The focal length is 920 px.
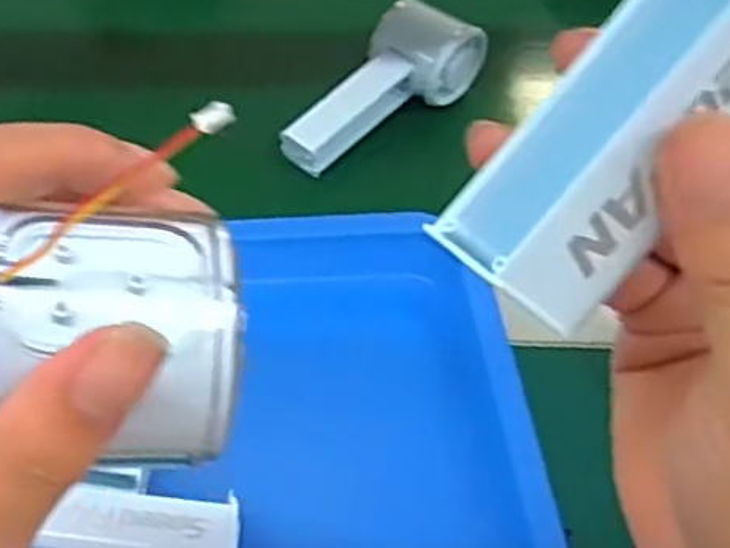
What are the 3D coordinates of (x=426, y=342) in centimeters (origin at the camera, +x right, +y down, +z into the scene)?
(2.9, 3.7, 51.8)

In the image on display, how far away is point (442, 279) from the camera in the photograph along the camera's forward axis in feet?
1.722

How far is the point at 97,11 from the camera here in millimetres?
960

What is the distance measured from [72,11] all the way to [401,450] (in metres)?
0.674

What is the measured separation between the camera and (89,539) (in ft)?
1.377

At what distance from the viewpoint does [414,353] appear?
0.518 meters

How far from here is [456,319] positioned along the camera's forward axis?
0.517 meters

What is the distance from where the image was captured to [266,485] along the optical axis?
48.3 centimetres

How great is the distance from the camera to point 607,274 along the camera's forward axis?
19.8cm

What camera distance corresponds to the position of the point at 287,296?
0.524 metres

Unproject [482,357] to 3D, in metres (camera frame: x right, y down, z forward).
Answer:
(0.056, 0.042, 0.507)

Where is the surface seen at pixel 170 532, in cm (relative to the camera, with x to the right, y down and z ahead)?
(-9.3, 12.2, 42.9)

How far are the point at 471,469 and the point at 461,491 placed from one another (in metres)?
0.012

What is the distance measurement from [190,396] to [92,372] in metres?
0.030

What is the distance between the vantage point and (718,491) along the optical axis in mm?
203
